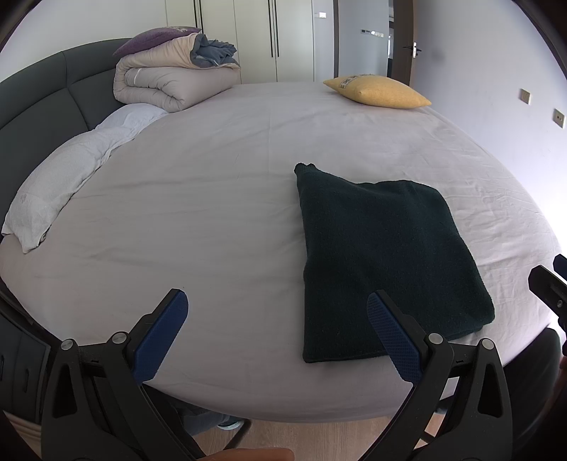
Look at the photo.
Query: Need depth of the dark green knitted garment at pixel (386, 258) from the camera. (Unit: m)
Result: roughly 0.247 meters
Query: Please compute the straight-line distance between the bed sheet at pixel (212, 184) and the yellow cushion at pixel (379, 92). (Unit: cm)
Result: roughly 80.7 centimeters
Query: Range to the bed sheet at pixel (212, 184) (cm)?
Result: roughly 41.8 centimeters
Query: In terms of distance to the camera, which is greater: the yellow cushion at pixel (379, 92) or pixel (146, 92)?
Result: pixel (146, 92)
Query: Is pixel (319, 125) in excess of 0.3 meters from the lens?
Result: yes
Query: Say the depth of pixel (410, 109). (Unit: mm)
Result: roughly 792 millimeters
